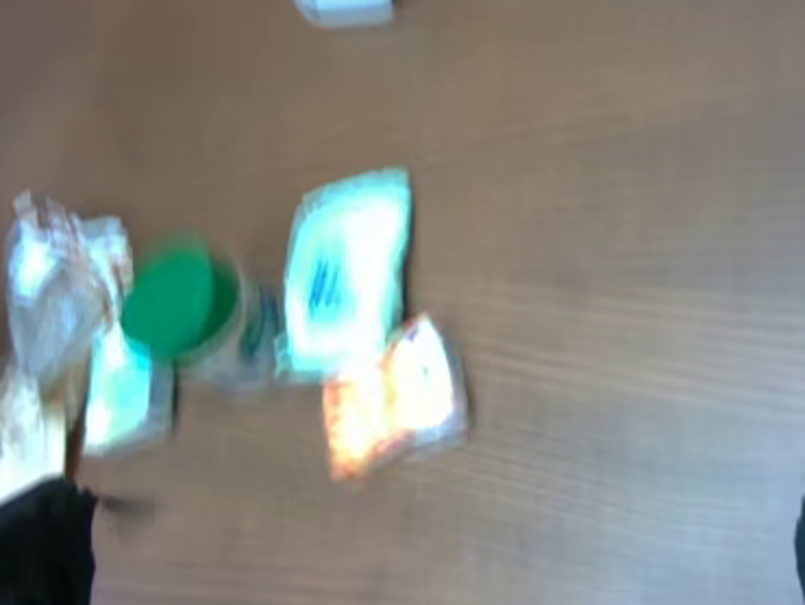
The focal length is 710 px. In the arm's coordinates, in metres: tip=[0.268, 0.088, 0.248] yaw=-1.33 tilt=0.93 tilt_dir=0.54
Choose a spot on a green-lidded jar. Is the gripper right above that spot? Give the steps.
Green-lidded jar: pixel (199, 316)
Where the gripper would land: (677, 569)
Error right in the picture ≈ -0.221 m
Error up in the picture ≈ 0.120 m
Picture right, in the arm's axes = (cos(yaw), sin(yaw)) = (cos(-1.33), sin(-1.33)) = (0.238, -0.971)
Picture up, in the arm's axes = (-sin(yaw), cos(yaw)) = (0.971, 0.238)
Move = error right · picture right + error up · picture up = -0.221 · (0.238, -0.971) + 0.120 · (0.971, 0.238) = (0.064, 0.243) m
Goal = tip + move = (0.268, 0.088) + (0.064, 0.243) = (0.332, 0.331) m
Length of the move = √(0.064² + 0.243²) = 0.251 m
Lined up (within 0.02 m)? 0.251 ≥ 0.02, so no
